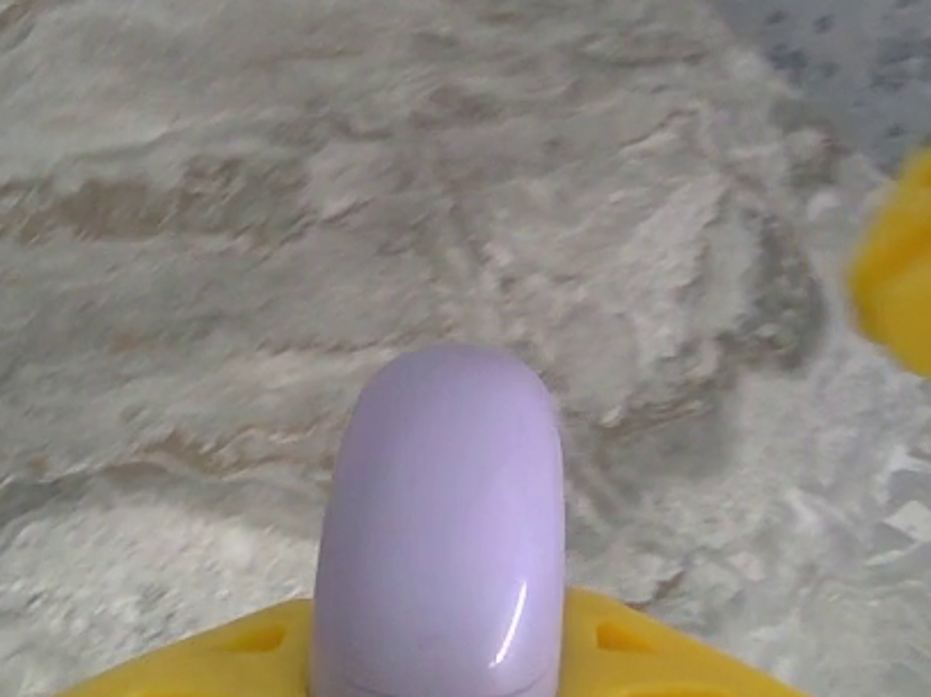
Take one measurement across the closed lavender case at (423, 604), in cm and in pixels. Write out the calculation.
Physical size ≈ 1.9 cm
Edge pixels: (314, 598), (561, 612)
Size in pixels = √((561 − 314)² + (612 − 598)²) = 247 px
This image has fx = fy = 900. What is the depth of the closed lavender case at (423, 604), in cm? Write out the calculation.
Depth = focal length × physical size / size in pixels = 900 × 1.9 / 247 = 6.9 cm
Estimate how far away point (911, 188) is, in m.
0.162
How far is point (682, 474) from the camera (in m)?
0.352
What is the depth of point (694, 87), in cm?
52.2
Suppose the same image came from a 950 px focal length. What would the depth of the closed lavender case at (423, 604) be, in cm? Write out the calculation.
Depth = focal length × physical size / size in pixels = 950 × 1.9 / 247 = 7.3 cm
